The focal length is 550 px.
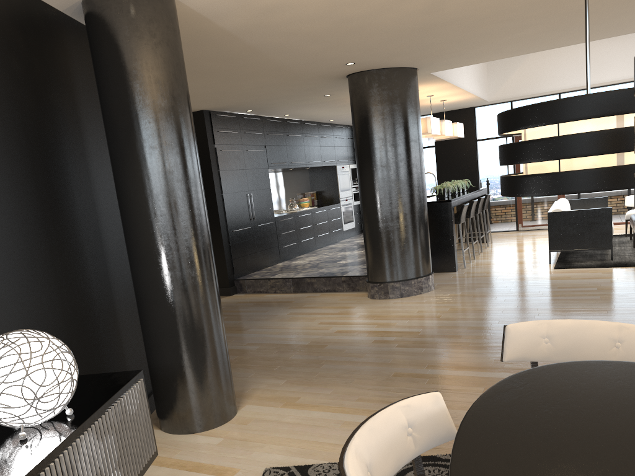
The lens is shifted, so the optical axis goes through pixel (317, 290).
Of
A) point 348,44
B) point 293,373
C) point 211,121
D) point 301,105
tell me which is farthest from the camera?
point 301,105

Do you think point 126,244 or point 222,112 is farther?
point 222,112

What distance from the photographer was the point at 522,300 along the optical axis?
19.9 ft

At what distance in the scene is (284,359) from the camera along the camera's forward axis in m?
4.97

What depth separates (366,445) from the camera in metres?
1.57

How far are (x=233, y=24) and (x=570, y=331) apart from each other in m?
3.19

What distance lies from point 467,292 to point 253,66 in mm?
3592

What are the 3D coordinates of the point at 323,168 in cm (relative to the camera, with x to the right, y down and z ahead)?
(13, -267, 1200)

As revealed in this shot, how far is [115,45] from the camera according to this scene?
3.17m

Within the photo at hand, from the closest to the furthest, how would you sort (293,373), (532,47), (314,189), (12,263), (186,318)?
(12,263), (186,318), (293,373), (532,47), (314,189)

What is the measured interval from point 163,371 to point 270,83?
4.20 m

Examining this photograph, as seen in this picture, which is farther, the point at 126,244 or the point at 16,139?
the point at 126,244

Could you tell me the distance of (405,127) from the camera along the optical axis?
257 inches

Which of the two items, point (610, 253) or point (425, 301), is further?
point (610, 253)

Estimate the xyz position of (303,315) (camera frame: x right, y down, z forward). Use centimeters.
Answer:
(-17, 30, 656)

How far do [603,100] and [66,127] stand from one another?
2950mm

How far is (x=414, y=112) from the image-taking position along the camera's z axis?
6.60m

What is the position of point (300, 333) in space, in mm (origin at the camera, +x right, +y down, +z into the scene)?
(-179, 456, 5760)

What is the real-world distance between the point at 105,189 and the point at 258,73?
9.18ft

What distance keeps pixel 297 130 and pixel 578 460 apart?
31.6 feet

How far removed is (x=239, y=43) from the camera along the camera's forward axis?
4569 mm

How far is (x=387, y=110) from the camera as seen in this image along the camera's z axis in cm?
644

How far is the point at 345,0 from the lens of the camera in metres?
3.79
